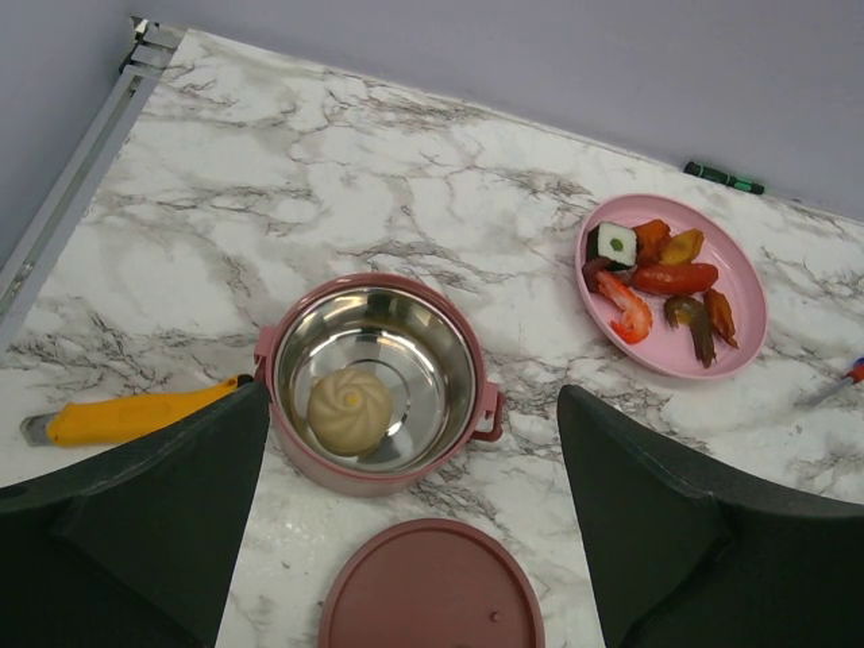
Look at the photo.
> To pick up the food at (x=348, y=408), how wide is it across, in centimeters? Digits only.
5.6
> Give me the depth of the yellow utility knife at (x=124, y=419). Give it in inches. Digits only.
13.5
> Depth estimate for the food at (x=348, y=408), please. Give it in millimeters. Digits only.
354
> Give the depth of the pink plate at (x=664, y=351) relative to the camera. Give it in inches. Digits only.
19.0
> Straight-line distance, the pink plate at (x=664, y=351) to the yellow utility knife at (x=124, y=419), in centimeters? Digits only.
43.8
